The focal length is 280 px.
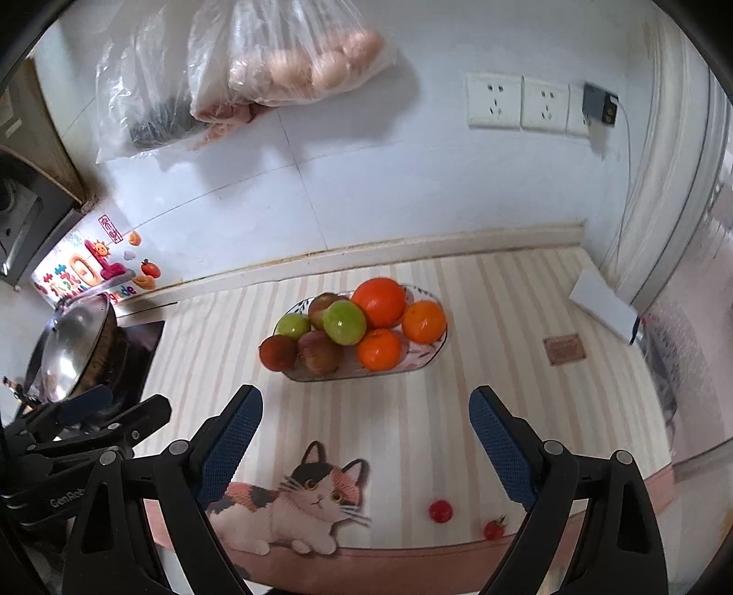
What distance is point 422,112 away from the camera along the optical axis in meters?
0.318

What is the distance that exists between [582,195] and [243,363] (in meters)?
0.717

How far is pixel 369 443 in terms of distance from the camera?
1.140 feet

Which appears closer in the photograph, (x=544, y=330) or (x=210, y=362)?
(x=544, y=330)

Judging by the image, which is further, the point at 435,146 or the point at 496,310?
the point at 496,310

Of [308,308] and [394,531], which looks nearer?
[394,531]

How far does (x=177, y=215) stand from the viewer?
1.423 feet

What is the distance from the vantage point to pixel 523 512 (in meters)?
0.242

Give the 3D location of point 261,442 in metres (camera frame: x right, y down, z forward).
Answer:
(-0.152, 0.197, 0.370)

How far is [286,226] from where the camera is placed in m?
0.481

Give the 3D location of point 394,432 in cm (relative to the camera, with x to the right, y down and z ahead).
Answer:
(4.1, 16.1, 35.0)

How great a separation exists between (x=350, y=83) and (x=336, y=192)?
0.671 feet

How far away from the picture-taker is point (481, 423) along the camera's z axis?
0.315ft

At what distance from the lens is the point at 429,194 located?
0.433 m

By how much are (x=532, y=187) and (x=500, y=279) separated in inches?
7.16

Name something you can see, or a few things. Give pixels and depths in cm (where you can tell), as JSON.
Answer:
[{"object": "oval patterned plate", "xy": [433, 350], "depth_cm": 38.5}, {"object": "lidded steel pot", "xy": [69, 350]}, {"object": "brown tag", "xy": [565, 350], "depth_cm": 35.9}, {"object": "white box", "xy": [603, 305], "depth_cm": 37.2}]

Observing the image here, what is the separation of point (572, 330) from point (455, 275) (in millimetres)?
234

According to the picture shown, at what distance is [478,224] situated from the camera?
47.9 centimetres
